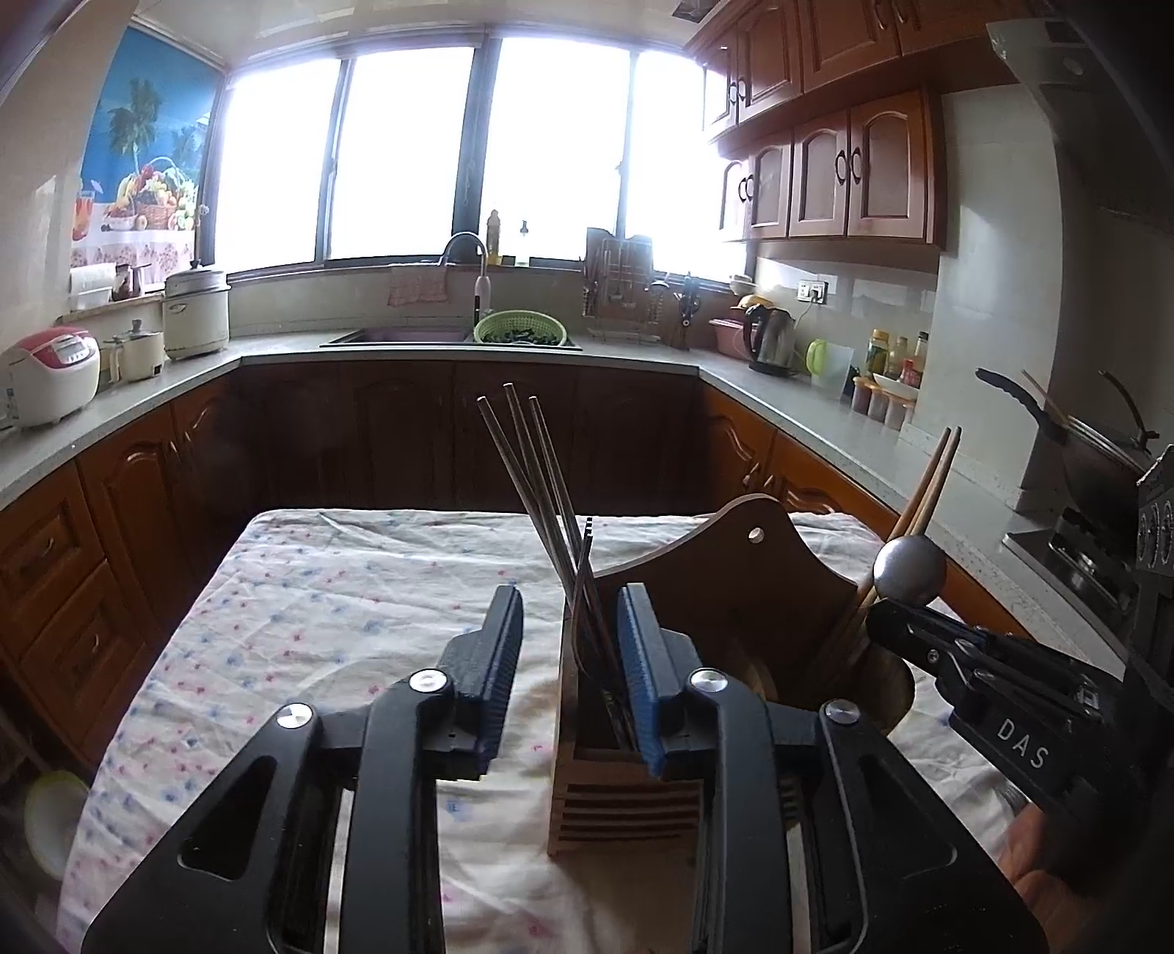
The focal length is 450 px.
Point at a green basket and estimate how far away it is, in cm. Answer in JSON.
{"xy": [522, 326], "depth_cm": 149.4}
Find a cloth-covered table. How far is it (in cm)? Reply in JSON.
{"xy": [307, 608], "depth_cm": 32.5}
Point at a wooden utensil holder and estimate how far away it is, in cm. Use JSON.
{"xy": [624, 792], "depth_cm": 14.2}
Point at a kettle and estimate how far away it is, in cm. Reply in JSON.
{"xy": [771, 341], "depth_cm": 132.9}
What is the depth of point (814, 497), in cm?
76.5
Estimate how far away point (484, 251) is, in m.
1.508
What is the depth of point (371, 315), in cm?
161.6
